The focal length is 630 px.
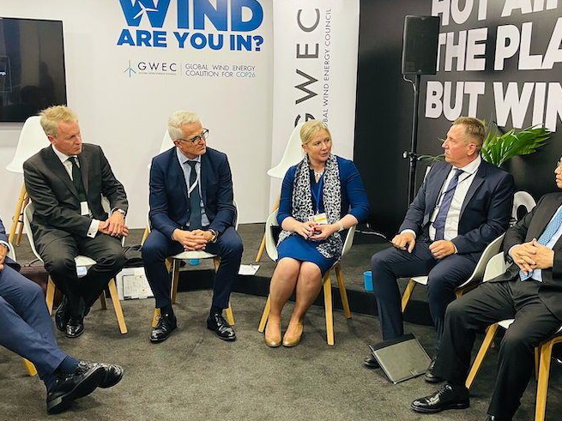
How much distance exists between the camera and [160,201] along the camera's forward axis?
404 cm

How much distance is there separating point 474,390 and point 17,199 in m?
4.49

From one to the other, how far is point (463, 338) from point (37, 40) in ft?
14.7

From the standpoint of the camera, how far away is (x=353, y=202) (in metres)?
3.92

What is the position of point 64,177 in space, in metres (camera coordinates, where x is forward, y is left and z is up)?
(3.93, 1.31, 0.20)

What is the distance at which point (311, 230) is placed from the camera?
3.79 meters

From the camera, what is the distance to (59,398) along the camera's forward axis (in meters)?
2.98

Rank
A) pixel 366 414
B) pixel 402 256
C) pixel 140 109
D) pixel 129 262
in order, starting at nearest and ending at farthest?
pixel 366 414
pixel 402 256
pixel 129 262
pixel 140 109

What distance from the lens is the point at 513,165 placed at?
3.94m

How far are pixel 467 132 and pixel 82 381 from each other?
2.35 meters

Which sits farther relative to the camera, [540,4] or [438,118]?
[438,118]

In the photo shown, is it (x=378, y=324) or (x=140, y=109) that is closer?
(x=378, y=324)

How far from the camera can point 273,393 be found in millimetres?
3201

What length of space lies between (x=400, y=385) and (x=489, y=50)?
7.56ft

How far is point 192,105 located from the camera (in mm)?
6233

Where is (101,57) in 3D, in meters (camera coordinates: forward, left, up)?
(5.93, 1.64, 1.41)

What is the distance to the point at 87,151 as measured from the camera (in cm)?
406

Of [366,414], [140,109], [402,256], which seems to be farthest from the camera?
[140,109]

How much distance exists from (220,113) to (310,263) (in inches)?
116

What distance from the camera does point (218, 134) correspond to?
636 cm

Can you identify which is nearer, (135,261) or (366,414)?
(366,414)

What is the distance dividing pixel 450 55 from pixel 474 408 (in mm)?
2680

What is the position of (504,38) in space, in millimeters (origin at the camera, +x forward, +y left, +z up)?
(3992, -1429, 1101)
